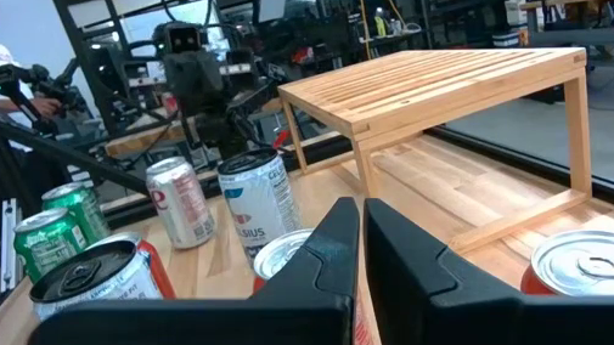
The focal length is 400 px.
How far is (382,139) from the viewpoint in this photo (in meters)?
0.331

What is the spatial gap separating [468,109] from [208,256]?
32.4 cm

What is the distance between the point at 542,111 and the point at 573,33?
2.261 ft

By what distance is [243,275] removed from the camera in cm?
41.9

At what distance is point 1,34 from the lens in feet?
6.442

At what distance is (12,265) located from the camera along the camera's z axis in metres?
0.543

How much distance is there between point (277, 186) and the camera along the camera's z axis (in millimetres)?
359

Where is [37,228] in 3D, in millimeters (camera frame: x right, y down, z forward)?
(-302, 63, 462)

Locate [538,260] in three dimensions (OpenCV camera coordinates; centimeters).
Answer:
(11.7, 4.5, 19.6)

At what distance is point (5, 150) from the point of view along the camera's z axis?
0.665 m

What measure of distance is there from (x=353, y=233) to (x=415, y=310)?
22 mm

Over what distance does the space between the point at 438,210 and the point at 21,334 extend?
0.452m

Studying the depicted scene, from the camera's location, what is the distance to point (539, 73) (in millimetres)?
353

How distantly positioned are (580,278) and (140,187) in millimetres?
704

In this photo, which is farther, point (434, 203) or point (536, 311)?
point (434, 203)

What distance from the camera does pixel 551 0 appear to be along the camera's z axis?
2399mm

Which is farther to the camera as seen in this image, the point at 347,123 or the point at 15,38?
the point at 15,38

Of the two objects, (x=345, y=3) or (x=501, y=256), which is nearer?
(x=501, y=256)

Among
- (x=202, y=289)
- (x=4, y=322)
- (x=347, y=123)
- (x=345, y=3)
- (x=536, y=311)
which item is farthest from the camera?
(x=345, y=3)

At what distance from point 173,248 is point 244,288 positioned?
0.154m

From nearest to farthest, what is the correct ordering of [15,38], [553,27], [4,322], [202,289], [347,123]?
[347,123] → [202,289] → [4,322] → [15,38] → [553,27]

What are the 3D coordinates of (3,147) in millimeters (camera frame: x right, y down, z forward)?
(-492, -41, 664)

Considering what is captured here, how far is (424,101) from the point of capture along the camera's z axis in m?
0.333
